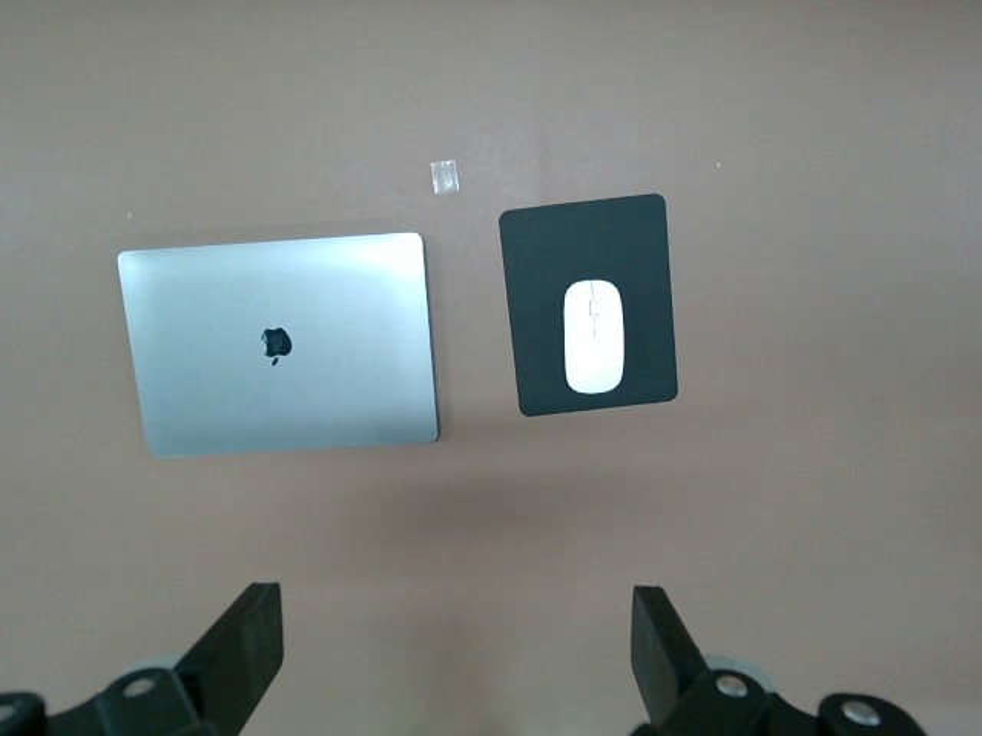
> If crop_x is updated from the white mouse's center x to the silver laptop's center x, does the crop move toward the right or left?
left
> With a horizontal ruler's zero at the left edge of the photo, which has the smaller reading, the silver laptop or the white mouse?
the silver laptop
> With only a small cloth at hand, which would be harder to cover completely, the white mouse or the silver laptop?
the silver laptop
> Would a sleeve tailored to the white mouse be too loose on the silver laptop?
no
